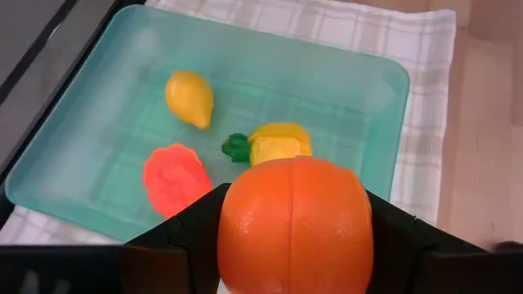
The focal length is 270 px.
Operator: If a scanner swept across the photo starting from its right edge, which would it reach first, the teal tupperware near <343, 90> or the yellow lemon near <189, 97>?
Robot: The teal tupperware
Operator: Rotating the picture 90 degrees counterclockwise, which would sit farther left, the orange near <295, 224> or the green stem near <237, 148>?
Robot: The green stem
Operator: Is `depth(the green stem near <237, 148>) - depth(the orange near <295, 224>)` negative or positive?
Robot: Positive
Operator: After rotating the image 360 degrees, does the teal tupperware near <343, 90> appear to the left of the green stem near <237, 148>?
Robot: No
